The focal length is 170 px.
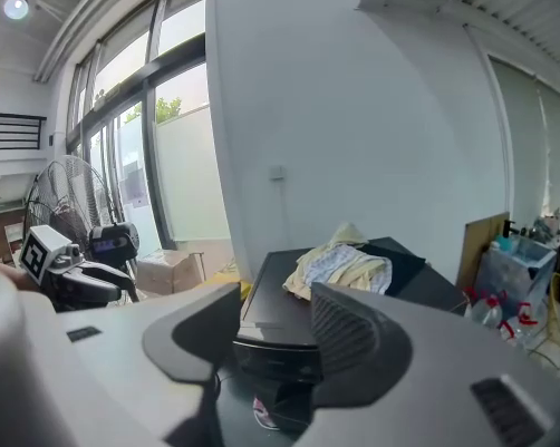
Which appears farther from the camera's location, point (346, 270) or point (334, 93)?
point (334, 93)

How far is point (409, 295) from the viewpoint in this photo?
0.378 m

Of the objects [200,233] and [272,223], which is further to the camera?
[200,233]

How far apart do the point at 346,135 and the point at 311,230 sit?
0.608 m

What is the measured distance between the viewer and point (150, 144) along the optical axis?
1.344 metres

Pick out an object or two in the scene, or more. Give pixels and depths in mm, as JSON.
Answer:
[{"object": "machine", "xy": [292, 321], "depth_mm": 400}]

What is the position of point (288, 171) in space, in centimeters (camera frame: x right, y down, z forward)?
(5.1, -31.1, 96.6)

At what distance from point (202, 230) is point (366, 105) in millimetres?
1673

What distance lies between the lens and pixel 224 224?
4.874ft

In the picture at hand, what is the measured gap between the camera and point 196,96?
121.5 centimetres

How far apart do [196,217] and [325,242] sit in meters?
1.201

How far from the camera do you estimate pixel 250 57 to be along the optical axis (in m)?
0.786

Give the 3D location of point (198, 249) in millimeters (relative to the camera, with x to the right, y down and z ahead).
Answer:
(-835, 277, 1626)

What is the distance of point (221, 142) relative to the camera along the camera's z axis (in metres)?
0.958

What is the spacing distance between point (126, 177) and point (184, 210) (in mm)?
970

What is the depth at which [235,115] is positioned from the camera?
0.915m

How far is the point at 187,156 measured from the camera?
54.24 inches

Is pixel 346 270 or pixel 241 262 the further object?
pixel 241 262
